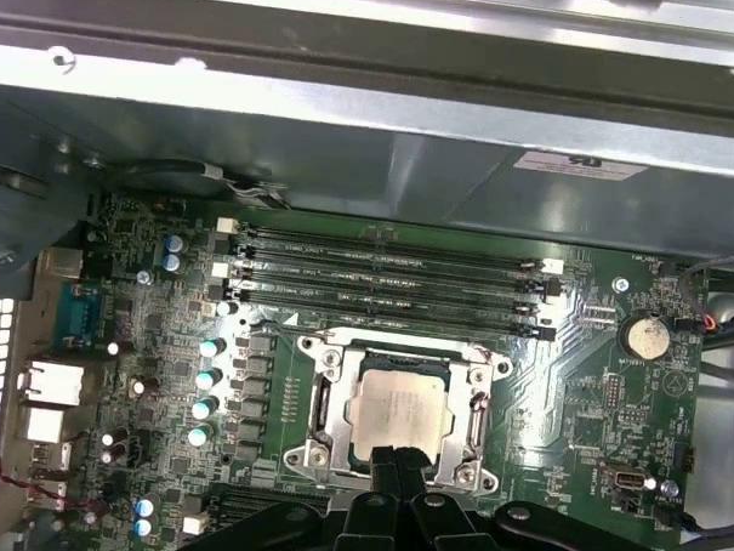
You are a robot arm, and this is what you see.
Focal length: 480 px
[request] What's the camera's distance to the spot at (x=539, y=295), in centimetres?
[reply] 22 centimetres.
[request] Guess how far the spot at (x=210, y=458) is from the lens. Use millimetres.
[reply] 228 millimetres.
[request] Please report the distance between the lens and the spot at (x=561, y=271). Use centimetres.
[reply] 21 centimetres.
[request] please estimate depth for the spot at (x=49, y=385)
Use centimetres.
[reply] 20 centimetres.
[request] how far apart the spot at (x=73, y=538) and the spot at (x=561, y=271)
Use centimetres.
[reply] 26 centimetres.
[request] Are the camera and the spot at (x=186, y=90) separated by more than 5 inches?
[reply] No.
